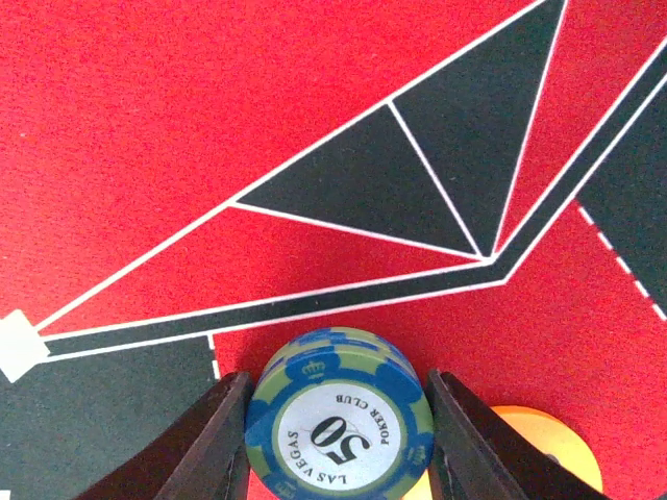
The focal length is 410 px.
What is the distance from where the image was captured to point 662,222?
9.1 cm

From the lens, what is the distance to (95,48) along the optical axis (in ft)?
0.268

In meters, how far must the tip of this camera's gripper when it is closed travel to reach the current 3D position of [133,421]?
0.050

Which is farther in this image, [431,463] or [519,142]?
[519,142]

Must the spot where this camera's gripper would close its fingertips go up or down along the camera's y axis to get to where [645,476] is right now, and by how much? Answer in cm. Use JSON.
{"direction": "down", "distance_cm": 2.3}

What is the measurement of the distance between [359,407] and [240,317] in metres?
0.033

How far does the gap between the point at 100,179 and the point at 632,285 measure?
0.122 m

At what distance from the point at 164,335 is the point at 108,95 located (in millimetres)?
53

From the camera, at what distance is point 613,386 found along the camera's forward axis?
0.098m

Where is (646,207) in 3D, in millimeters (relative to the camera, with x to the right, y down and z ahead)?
(70, -9, 90)

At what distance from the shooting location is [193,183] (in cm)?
8.7

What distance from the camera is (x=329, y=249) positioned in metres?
0.090

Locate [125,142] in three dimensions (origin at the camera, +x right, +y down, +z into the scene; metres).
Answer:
(-0.043, -0.023, 0.085)

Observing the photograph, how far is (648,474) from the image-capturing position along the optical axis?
10.3cm

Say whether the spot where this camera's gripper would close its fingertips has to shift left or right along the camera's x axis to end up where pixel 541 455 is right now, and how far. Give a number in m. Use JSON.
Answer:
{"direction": "right", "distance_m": 0.028}

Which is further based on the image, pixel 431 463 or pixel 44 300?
pixel 44 300

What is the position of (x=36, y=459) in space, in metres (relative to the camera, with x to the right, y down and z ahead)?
(-0.072, 0.052, 0.099)

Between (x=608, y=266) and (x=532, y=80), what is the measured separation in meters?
0.045

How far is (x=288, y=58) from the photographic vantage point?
3.26 inches

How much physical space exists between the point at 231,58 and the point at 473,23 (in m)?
0.050

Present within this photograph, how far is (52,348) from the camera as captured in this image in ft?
0.307

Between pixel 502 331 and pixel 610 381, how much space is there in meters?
0.031

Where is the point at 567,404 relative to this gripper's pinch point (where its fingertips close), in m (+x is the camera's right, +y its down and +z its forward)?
(0.056, 0.004, 0.004)

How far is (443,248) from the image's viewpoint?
91 mm
